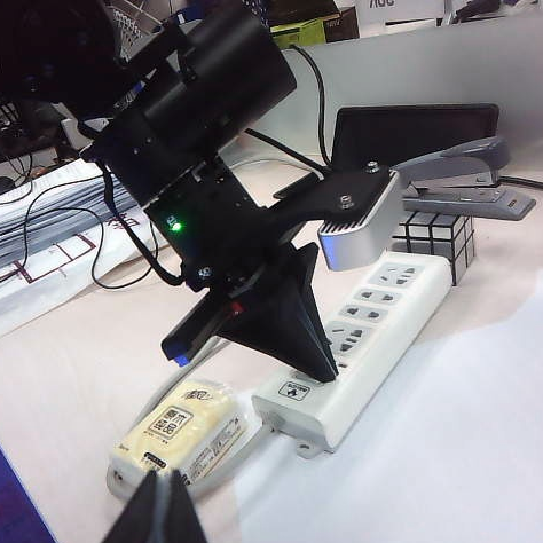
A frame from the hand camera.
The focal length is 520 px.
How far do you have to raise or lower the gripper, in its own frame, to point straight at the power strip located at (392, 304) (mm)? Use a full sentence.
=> The up/down offset of the power strip located at (392, 304) from the tool axis, in the gripper's frame, is 140 millimeters down.
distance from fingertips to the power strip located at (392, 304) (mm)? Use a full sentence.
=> Right now, the power strip is 324 millimeters from the gripper tips.
